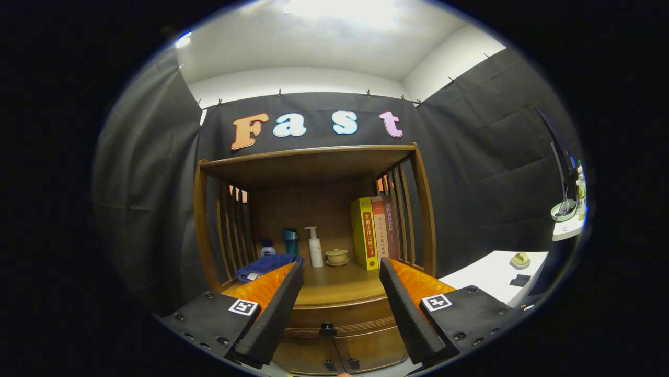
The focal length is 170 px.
Q: Could you tell me how far apart the white pump bottle seen at (315, 246) and the wooden cabinet seen at (313, 157) really are?
A: I get 0.430 m.
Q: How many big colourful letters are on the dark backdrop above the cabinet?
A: Four letters.
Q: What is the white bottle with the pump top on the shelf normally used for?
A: It is normally used for dispensing a liquid such as soap or lotion.
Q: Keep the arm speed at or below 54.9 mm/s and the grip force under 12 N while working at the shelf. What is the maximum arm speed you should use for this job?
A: 54.9 mm/s
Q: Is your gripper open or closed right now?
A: It's open.
Q: Given 0.59 m, is the wooden cabinet seen at (313, 157) nearer the camera than that?
A: yes
